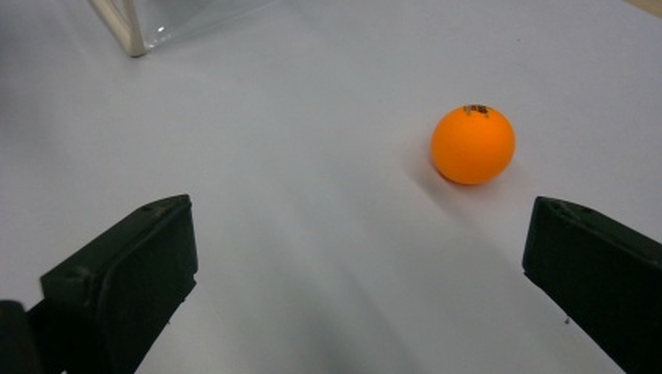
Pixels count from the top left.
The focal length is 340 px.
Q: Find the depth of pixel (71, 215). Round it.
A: 17 centimeters
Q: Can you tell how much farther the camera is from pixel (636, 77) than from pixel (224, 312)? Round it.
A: 8 centimeters
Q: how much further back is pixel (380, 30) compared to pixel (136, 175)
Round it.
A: 7 centimeters
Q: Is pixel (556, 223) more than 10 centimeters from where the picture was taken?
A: No
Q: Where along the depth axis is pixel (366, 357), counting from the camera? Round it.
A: 14 centimeters
